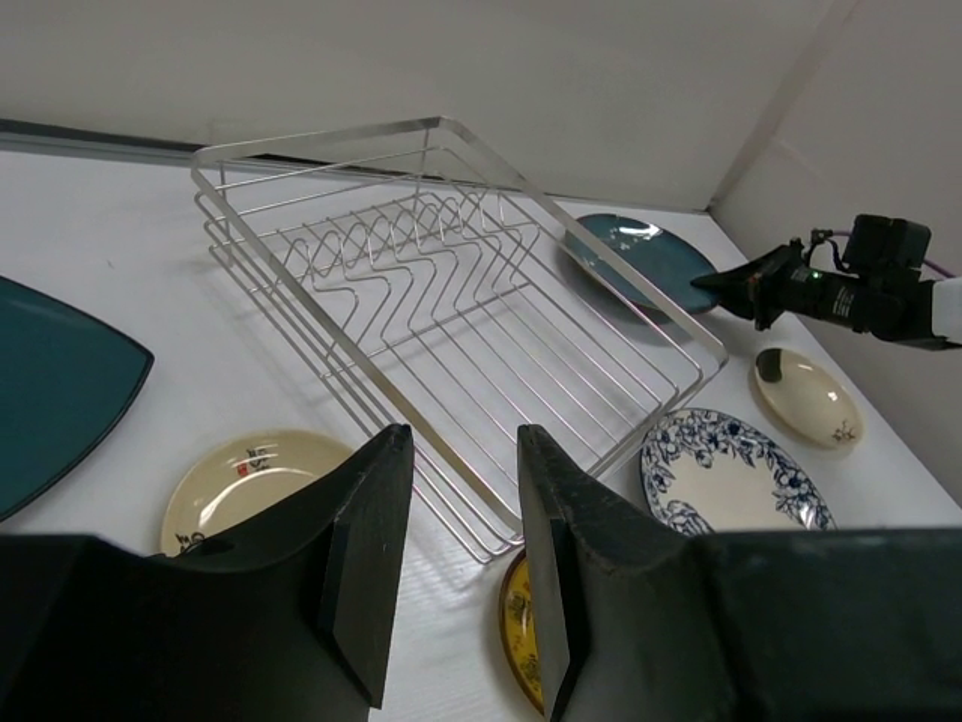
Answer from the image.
For the longest reach from an image edge to the small cream plate at pixel (262, 467), should the arm enter from the right or left edge?
A. right
B. left
=> A
Is the small cream plate at pixel (262, 467) farther from the right or left edge of the photo?
A. left
B. right
=> B
